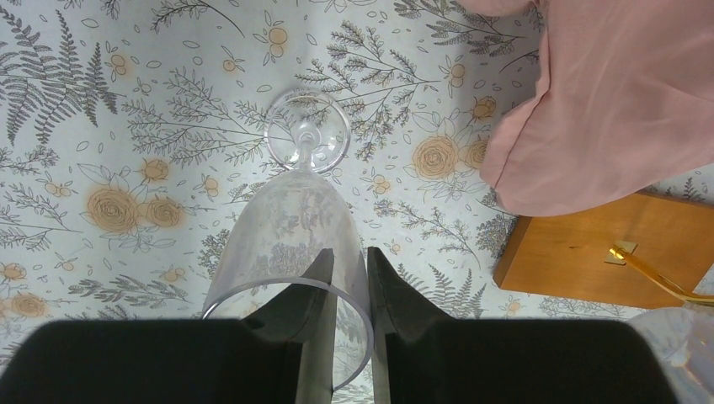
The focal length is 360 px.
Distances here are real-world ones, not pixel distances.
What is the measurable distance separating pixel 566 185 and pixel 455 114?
10.0 cm

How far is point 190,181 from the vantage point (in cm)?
30.1

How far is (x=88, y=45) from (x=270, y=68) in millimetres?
127

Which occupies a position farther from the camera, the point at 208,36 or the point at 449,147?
the point at 449,147

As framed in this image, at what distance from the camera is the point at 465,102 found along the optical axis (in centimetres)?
29.2

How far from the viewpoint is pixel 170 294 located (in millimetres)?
347

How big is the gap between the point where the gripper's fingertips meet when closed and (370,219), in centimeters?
18.2

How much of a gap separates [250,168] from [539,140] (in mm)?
217

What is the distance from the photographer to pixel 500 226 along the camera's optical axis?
345 mm

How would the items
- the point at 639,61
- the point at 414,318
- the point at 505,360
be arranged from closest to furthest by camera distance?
the point at 505,360, the point at 414,318, the point at 639,61

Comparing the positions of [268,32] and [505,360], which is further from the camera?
[268,32]

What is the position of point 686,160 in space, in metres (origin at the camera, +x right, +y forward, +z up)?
(0.271, 0.296, 0.038)

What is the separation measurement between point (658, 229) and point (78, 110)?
1.666 ft

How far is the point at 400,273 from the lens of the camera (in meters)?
0.358

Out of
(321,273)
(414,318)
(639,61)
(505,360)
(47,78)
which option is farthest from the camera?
(47,78)

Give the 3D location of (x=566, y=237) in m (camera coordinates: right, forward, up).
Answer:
(0.191, 0.331, -0.029)

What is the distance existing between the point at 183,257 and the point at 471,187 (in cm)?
27.1

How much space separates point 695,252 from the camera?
351 mm

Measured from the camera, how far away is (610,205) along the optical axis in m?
0.320

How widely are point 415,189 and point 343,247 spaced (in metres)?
0.207

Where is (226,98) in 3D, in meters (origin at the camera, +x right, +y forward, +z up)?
(-0.101, 0.276, 0.082)

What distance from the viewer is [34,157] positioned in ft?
0.929

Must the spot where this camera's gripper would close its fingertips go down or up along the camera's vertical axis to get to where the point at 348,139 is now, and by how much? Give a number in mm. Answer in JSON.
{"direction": "up", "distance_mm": 73}

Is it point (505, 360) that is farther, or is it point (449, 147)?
point (449, 147)

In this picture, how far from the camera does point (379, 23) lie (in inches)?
10.33

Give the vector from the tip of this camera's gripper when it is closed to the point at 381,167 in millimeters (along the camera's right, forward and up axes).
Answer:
(22, 161, 51)

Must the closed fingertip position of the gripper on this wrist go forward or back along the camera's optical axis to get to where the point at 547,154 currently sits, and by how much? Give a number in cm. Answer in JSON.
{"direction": "forward", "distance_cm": 8.1}
